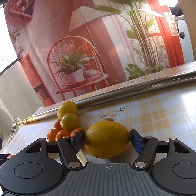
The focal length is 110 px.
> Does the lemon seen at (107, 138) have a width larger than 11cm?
No.
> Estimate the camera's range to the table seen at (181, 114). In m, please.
0.17m.
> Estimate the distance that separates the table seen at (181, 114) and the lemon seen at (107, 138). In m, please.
0.14m.
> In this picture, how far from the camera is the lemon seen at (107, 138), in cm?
11cm.
